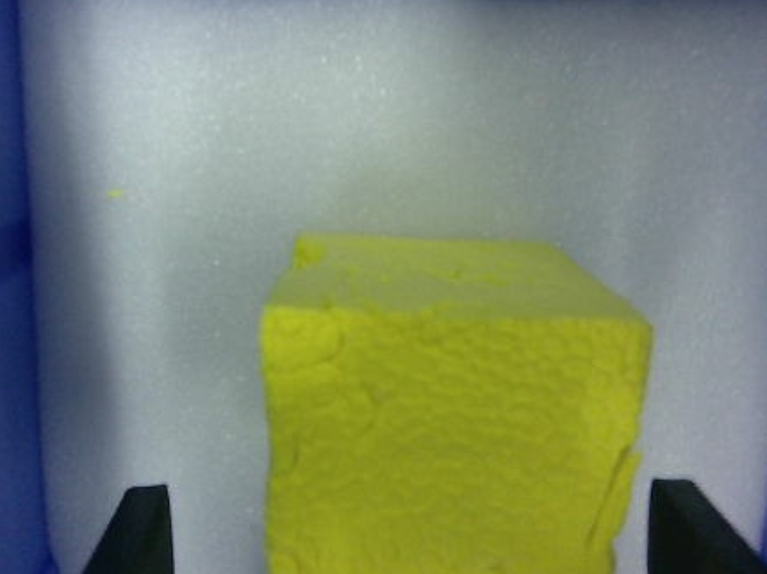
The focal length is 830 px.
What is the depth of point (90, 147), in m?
0.193
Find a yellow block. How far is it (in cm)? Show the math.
Pixel: (452, 444)
Opposite edges: (270, 436), (637, 436)
Size in the image = 637 - 270 = 367 px
Actual size ≈ 6.1 cm
Distance = focal length · actual size / size in the image = 830 · 6.1 / 367 = 13.8 cm
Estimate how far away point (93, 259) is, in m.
0.198
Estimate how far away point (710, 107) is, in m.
0.188
